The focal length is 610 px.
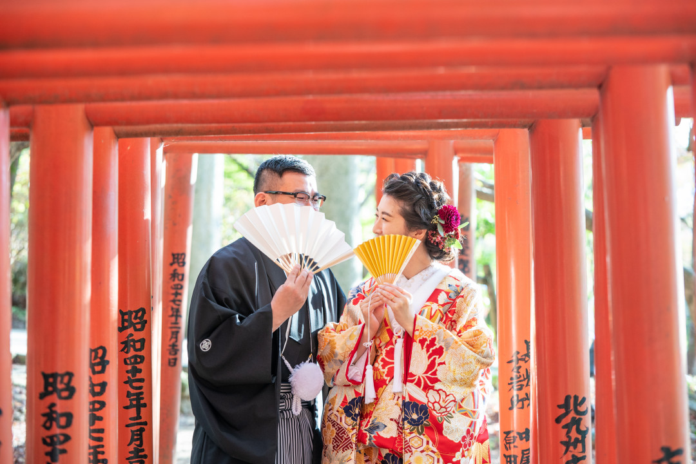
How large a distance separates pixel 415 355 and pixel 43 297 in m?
1.88

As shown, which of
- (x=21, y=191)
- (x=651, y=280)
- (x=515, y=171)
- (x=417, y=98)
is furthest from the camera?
(x=21, y=191)

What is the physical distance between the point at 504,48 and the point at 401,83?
41cm

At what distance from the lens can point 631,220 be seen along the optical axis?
1934 mm

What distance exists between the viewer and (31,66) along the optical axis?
1.86 metres

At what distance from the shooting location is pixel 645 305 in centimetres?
191

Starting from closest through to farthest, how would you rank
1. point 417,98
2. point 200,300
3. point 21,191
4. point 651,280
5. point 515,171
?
point 651,280 < point 417,98 < point 200,300 < point 515,171 < point 21,191

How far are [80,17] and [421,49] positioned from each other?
947mm

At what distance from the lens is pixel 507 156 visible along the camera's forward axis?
13.2 ft

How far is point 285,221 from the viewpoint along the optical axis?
10.5 feet

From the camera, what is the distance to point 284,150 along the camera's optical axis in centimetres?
493

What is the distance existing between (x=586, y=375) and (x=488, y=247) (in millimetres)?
13981

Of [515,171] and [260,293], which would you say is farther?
[515,171]

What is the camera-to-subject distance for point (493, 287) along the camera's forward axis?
51.9ft

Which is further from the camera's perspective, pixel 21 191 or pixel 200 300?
pixel 21 191

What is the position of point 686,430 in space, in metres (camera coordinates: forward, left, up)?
(1.93, -1.08, -0.63)

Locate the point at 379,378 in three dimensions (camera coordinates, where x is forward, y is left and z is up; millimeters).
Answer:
(3346, -172, -809)

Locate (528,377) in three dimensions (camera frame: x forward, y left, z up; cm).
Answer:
(407, -121, -98)

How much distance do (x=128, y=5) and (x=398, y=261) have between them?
6.60 ft

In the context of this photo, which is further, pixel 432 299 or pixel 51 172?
pixel 432 299

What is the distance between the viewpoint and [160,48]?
1.81m

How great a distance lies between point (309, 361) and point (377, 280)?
0.61 m

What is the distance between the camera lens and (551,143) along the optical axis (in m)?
2.64
